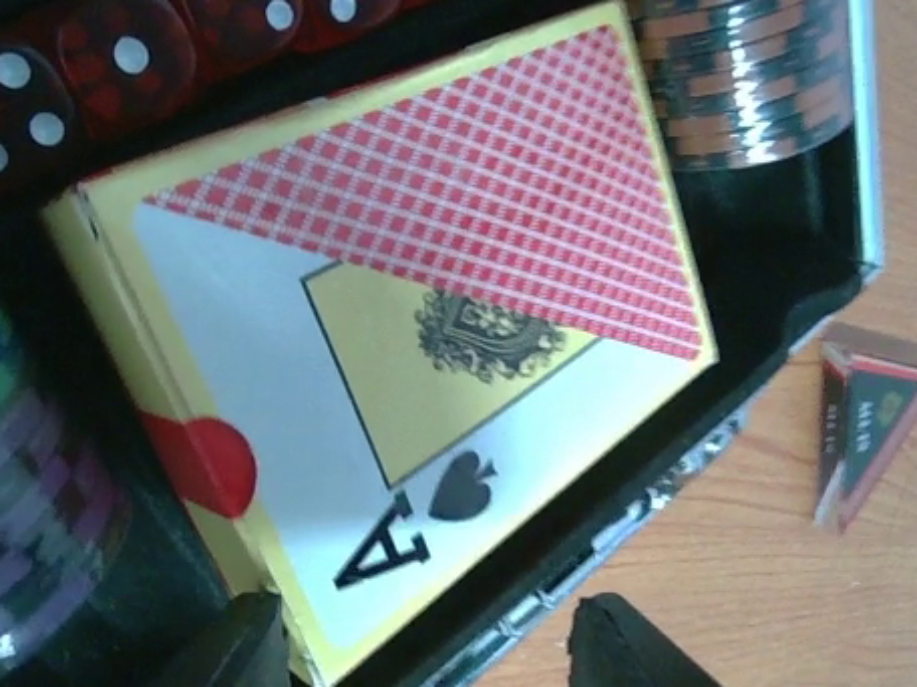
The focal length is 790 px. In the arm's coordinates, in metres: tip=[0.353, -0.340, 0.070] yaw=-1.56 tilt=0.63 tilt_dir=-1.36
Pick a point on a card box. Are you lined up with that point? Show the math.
Card box: pixel (409, 316)
Where the gripper would land if lowered straight down: (372, 591)
Error right in the image ≈ 0.011 m
Error up in the image ≈ 0.035 m
Image right, in the arm's axes = (cos(yaw), sin(yaw)) = (cos(-1.56), sin(-1.56)) = (0.011, -1.000)
Image up, in the arm's axes = (-sin(yaw), cos(yaw)) = (1.000, 0.011)
Move = error right · image right + error up · image up = 0.011 · (0.011, -1.000) + 0.035 · (1.000, 0.011) = (0.035, -0.011) m
Target = tip + move = (0.353, -0.340) + (0.035, -0.011) = (0.388, -0.351) m
Distance to move = √(0.035² + (-0.011)²) = 0.037 m
Lined up (within 0.02 m)? 0.037 ≥ 0.02, so no
